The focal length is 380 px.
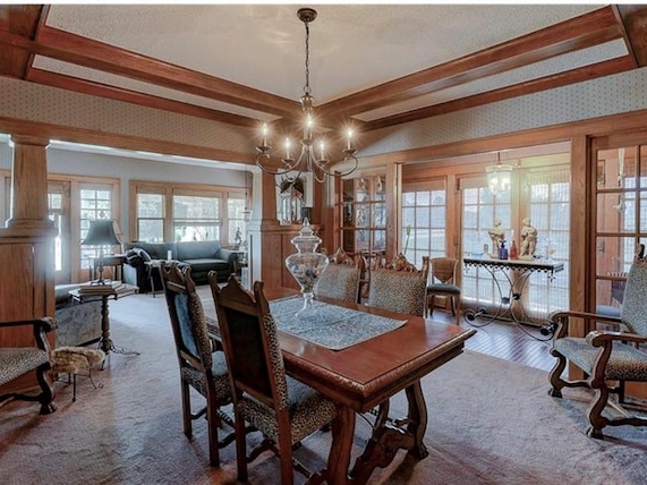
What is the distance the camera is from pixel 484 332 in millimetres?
4658

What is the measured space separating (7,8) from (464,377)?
3.85 m

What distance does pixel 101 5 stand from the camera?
6.56 feet

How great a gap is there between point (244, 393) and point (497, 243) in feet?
13.6

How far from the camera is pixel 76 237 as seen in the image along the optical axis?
23.5ft

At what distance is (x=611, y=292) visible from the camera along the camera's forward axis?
3136 millimetres

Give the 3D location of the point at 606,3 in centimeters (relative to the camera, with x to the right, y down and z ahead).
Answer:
(148, -124, 204)

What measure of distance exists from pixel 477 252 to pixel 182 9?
188 inches

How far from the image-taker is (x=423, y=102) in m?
3.73

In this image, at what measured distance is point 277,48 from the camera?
8.23 feet

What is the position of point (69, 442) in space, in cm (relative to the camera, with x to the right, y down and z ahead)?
(-150, 118, 221)

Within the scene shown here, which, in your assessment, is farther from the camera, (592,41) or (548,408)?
(548,408)

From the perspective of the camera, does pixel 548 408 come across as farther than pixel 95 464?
Yes

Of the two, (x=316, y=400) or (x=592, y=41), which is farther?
(x=592, y=41)

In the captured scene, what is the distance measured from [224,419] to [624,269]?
3142 mm

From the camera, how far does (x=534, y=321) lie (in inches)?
197

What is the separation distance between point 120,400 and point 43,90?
250 cm

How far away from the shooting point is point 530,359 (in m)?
3.72

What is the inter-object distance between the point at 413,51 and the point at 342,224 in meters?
2.58

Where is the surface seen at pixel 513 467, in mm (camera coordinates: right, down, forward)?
(1013, 1200, 2067)

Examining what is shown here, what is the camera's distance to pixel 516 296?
4.88 meters

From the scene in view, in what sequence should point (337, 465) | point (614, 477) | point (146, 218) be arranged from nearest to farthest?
point (337, 465) → point (614, 477) → point (146, 218)

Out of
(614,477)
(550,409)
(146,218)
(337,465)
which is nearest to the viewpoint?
(337,465)
